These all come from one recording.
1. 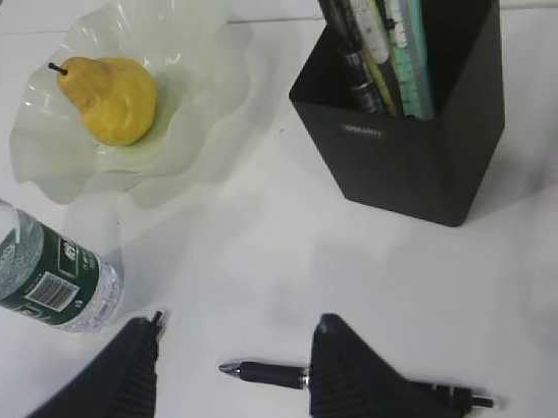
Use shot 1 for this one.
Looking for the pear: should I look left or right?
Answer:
left
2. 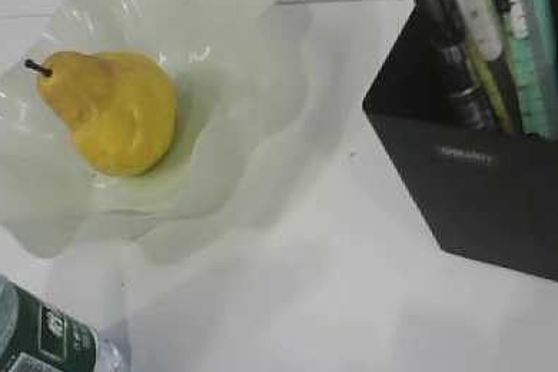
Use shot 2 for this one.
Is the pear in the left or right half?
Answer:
left
